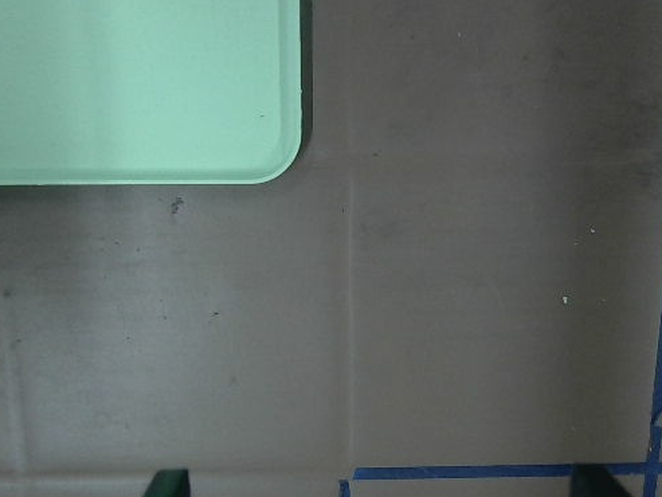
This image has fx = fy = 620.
**Question:** I'm wondering how far the surface at (x=657, y=297) is from the surface at (x=424, y=308). Use millimetres. Just the number.
**Answer:** 170

**Question:** How far from the surface at (x=520, y=192) is the surface at (x=490, y=136) in millimetres? Just the number.
**Answer:** 45

**Question:** Is it the surface at (x=8, y=19) or the surface at (x=83, y=474) that's closer to the camera?
**Answer:** surface at (x=8, y=19)

**Question:** What's the as-the-crow-flies distance from the surface at (x=83, y=474) to the surface at (x=31, y=16) in millimetres? Just the number.
**Answer:** 331

**Question:** What is the depth value of the surface at (x=520, y=192) in millimetres? Just the number.
**Answer:** 435

**Question:** Checking: how far is the surface at (x=657, y=297) from my camera right now in millimetres? Just the number.
**Answer:** 451

**Question:** Distance of the surface at (x=490, y=136) from the lens in millimetres? Just the number.
**Answer:** 428

